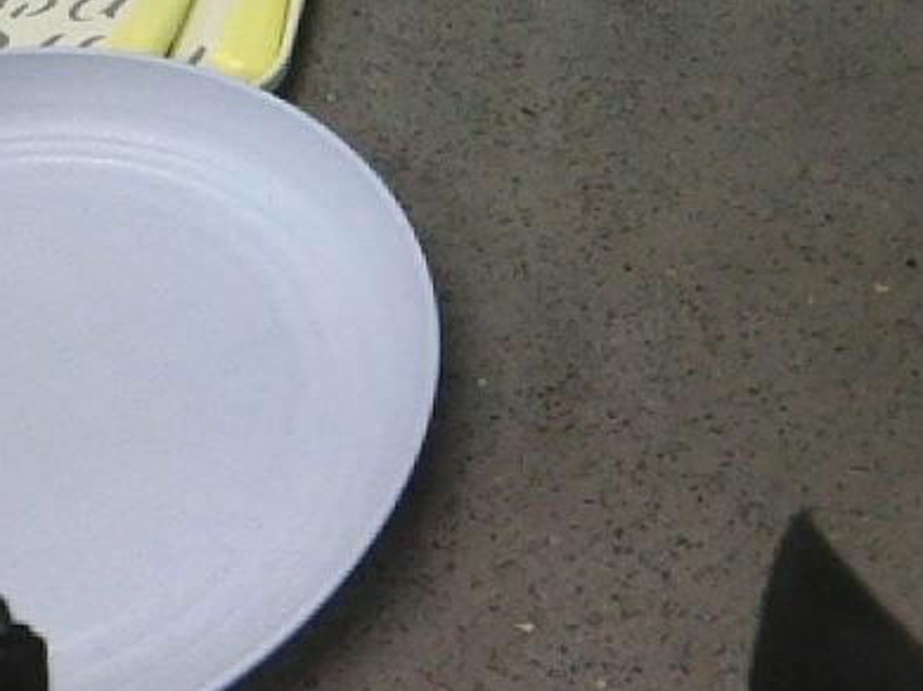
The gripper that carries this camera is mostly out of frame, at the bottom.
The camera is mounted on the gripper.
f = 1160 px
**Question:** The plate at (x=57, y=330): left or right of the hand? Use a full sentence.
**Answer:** Relative to my fingers, the plate at (x=57, y=330) is on my left.

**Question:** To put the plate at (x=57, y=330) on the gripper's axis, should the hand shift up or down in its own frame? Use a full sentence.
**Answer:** For pointing at the plate at (x=57, y=330), the required vertical shift in the end effector's frame is down.

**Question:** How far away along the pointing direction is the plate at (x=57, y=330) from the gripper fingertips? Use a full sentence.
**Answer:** The forward distance from the fingertips along the gripper's pointing direction to the plate at (x=57, y=330) is 0.206 metres.

